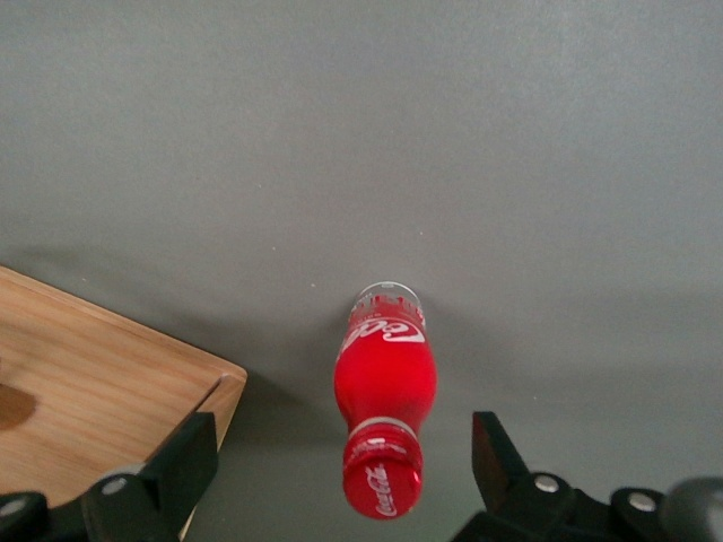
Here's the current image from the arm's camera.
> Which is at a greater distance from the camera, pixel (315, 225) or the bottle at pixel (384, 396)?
Probably pixel (315, 225).
